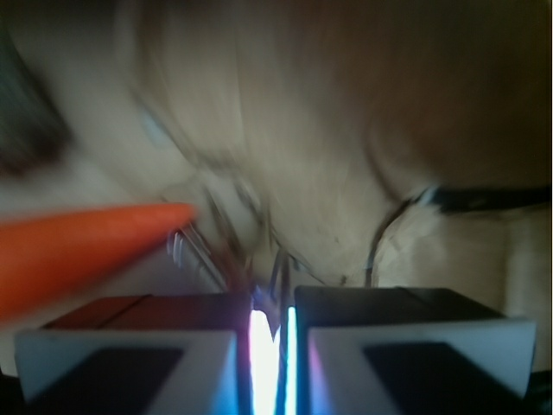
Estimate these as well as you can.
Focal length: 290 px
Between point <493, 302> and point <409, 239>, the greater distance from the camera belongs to point <409, 239>.
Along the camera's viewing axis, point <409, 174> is 128 millimetres out.
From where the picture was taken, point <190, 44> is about 115 millimetres away.
